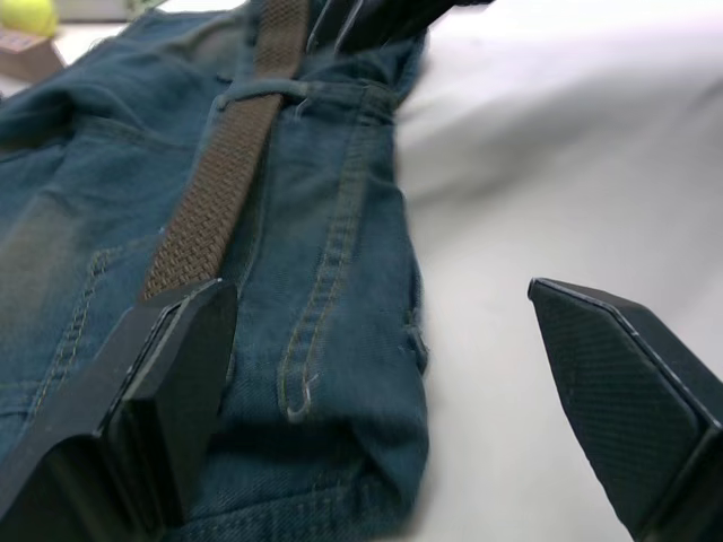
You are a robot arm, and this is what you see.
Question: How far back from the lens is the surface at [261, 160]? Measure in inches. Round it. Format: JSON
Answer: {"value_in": 9}

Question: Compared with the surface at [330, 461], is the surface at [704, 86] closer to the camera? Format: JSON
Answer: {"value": false}

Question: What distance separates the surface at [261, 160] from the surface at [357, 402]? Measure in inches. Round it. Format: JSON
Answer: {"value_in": 6}

